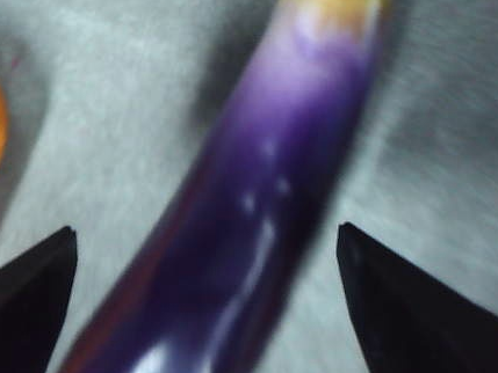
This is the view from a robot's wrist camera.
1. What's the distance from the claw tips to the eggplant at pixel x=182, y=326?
About 2.1 centimetres straight-line.
